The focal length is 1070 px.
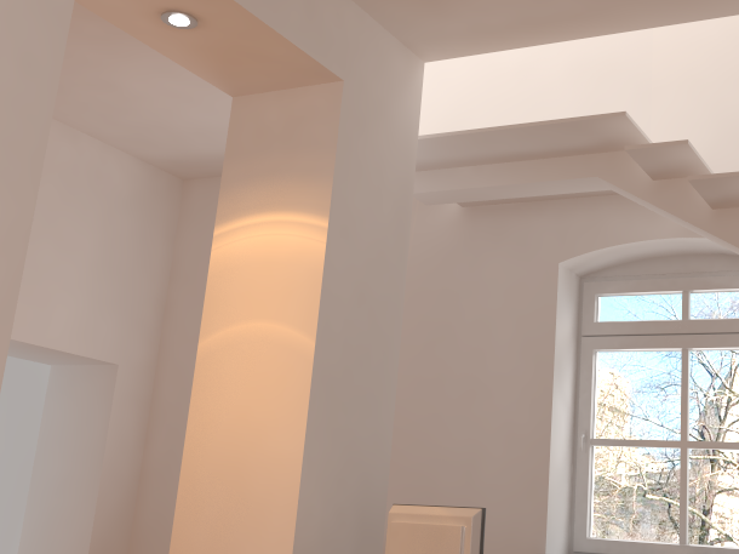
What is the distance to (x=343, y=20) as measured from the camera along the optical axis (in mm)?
4853

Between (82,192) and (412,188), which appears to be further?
(82,192)

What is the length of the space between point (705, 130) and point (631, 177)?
33.6 inches

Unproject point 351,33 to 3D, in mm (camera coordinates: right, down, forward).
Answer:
(-81, -1118, 4909)

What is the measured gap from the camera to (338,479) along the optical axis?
4673mm

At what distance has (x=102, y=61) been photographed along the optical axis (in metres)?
5.91

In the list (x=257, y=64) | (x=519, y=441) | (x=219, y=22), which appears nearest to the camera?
(x=219, y=22)

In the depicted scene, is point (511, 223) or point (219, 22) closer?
point (219, 22)

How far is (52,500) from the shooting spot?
7289 millimetres

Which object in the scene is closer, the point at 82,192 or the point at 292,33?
the point at 292,33

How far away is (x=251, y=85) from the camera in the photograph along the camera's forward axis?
16.4ft

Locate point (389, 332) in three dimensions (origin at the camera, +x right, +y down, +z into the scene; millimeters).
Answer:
(97, 261, 5086)

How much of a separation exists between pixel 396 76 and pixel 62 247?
2.76 metres

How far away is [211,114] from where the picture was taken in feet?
21.4

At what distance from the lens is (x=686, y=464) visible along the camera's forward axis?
5853mm

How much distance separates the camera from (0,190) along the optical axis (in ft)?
10.6

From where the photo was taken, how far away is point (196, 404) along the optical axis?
15.8 feet

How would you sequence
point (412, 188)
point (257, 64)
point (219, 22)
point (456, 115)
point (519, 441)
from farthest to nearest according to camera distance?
point (456, 115) → point (519, 441) → point (412, 188) → point (257, 64) → point (219, 22)

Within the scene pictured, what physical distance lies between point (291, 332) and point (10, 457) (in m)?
4.26

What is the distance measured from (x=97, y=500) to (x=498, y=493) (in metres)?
2.68

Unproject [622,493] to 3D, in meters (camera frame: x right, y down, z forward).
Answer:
(1.84, 1.58, 7.78)

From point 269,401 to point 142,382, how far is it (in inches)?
121

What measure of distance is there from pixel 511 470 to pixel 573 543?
0.56m
